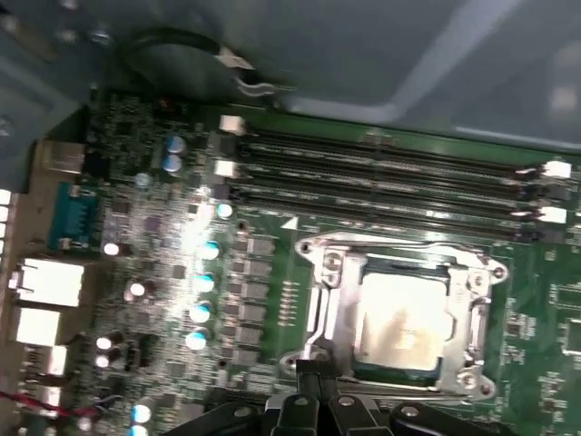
Q1. please estimate depth for the cover @ (472, 291)
A1. 16.7 centimeters.

Q2. please estimate depth for the cpu @ (399, 322)
A2. 16.4 centimeters.

Q3. please estimate depth for the spot at pixel (511, 49)
A3. 10.2 centimeters.

Q4. please estimate depth for the spot at pixel (79, 408)
A4. 16.6 centimeters.

Q5. please estimate depth for the spot at pixel (44, 178)
A5. 14.9 centimeters.

Q6. please estimate depth for the spot at pixel (506, 47)
A6. 10.2 centimeters.

